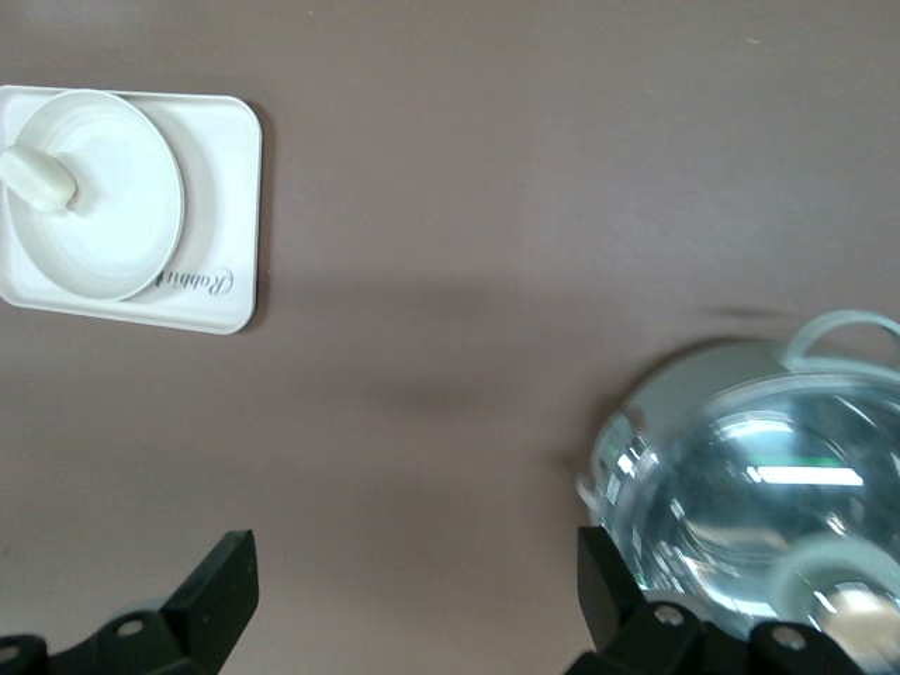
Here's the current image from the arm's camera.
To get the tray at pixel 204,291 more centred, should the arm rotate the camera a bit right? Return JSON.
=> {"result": "no"}
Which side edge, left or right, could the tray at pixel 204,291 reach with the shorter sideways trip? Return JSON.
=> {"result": "left"}
